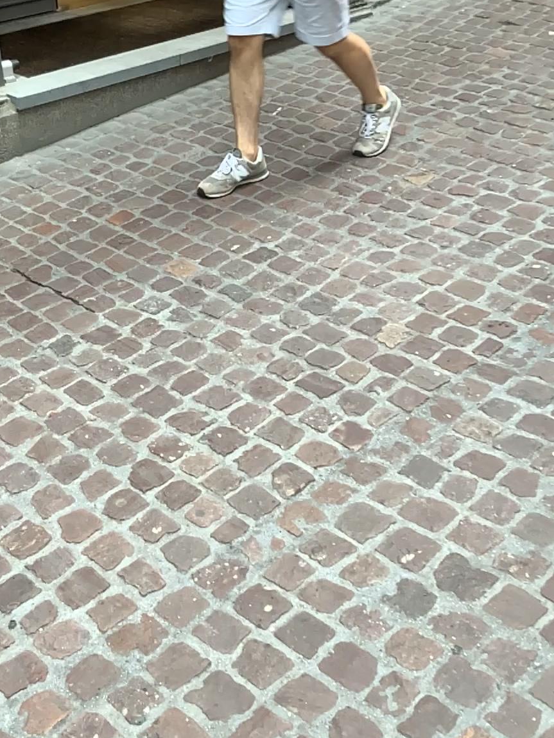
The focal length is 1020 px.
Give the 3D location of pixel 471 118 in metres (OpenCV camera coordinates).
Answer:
(0.78, -1.00, 4.14)

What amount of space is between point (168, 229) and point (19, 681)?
74.3 inches

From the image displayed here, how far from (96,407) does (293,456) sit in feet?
1.81

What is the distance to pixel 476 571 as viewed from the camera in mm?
2107

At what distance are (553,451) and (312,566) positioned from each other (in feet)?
2.18

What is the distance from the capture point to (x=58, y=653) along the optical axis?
6.47 feet

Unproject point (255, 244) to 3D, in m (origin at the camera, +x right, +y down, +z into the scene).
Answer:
(-0.07, -0.41, 3.35)

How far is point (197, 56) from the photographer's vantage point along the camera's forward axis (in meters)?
4.70

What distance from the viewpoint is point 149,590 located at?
211 centimetres

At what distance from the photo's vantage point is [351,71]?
3764 mm

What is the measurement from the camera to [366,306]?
9.83ft

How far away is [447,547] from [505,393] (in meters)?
0.58

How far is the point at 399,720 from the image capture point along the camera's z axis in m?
1.81

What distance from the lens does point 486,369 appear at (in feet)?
8.88

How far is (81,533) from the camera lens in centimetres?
226

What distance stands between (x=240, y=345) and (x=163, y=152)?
4.70 feet

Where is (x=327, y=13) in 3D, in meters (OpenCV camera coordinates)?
(0.17, -1.21, 3.49)
